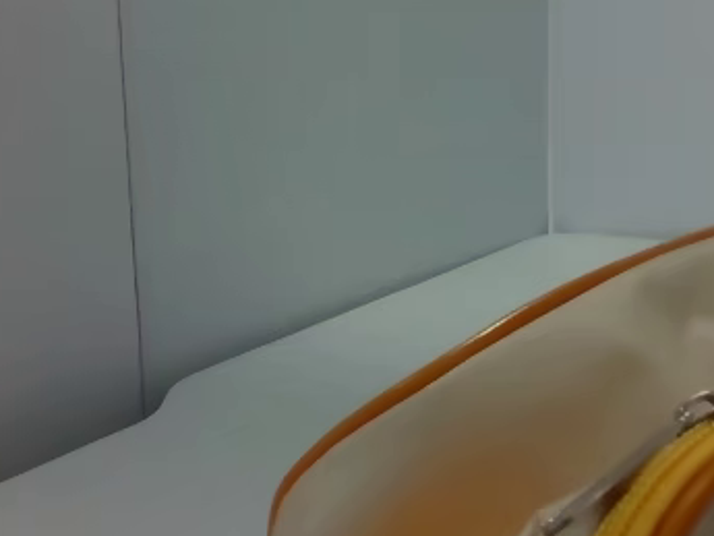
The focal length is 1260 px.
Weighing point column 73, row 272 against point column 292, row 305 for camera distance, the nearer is point column 73, row 272.
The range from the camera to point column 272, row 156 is 61.3 centimeters.
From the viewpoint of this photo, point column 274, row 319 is 63.2 centimeters away.
